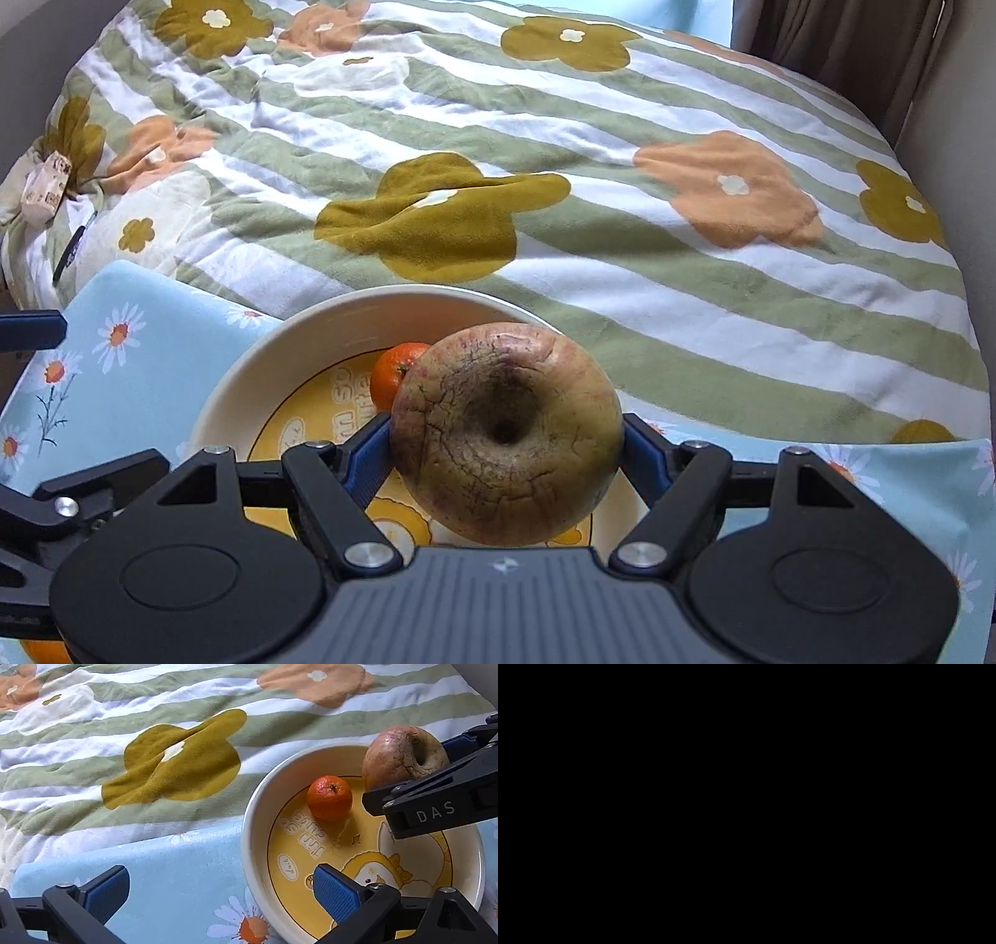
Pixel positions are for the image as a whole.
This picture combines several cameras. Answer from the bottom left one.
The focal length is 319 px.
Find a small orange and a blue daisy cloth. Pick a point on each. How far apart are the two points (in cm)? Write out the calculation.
Small orange: at (329, 798), depth ≈ 23.9 cm
Blue daisy cloth: at (174, 886), depth ≈ 24.2 cm
Difference across the image ≈ 13.9 cm
Depth difference = 24.2 - 23.9 = 0.3 cm
Total distance = √(difference across the image² + depth difference²) = √(13.9² + 0.3²) = 13.9 cm
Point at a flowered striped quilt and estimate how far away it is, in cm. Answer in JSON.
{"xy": [141, 707], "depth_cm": 71.5}
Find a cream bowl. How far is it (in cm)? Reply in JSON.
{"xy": [255, 800], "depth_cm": 24.1}
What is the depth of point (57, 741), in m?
0.670
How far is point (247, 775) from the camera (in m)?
0.533
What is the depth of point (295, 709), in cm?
61.4
